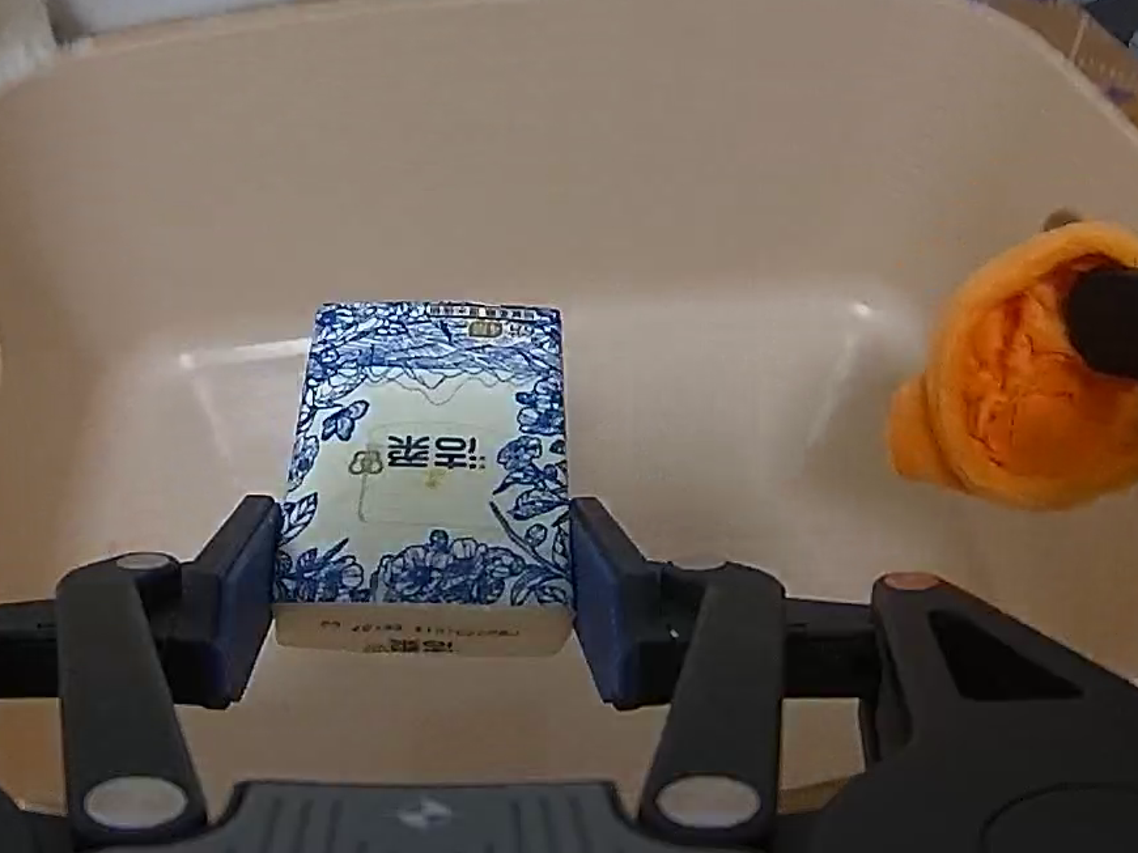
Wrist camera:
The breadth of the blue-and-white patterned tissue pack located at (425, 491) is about 4 centimetres.
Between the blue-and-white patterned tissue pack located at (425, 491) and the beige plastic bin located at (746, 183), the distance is 18 centimetres.
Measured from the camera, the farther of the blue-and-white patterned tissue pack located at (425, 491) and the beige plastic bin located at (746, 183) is the beige plastic bin.
